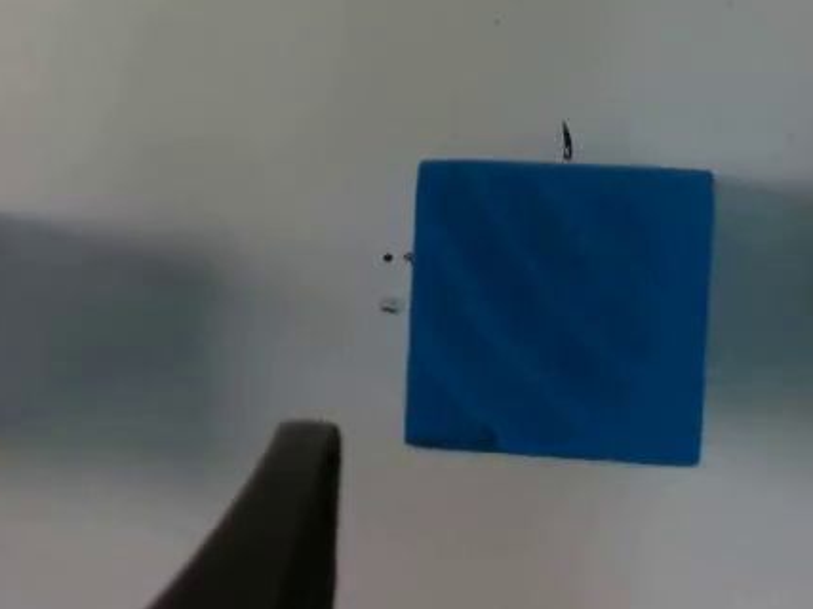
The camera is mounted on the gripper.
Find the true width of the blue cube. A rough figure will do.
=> 48 mm or so.
